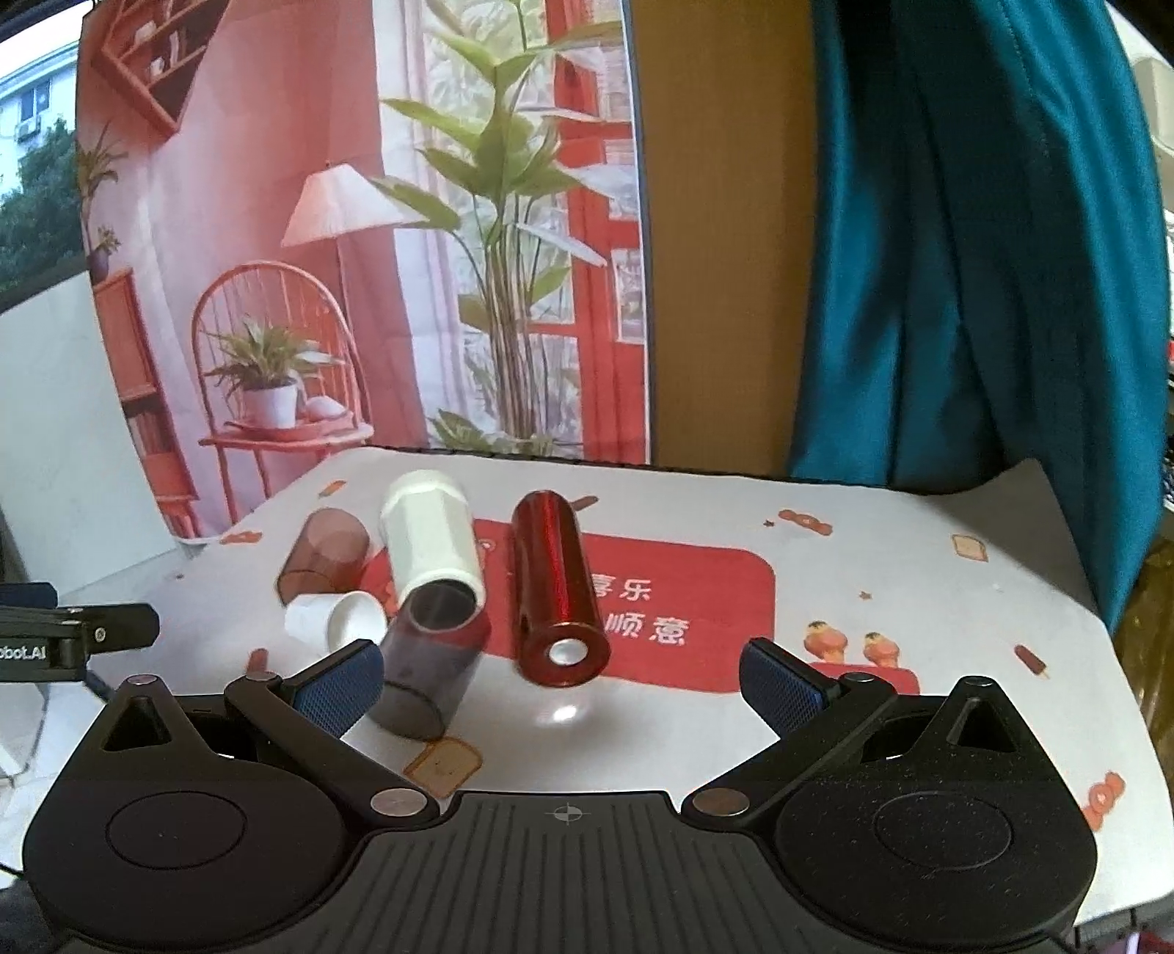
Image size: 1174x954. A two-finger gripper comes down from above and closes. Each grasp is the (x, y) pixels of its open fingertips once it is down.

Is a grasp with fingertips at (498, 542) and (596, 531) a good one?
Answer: No

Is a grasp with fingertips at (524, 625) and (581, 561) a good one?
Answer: No

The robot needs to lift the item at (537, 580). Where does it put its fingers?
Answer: [[506, 590], [601, 578]]

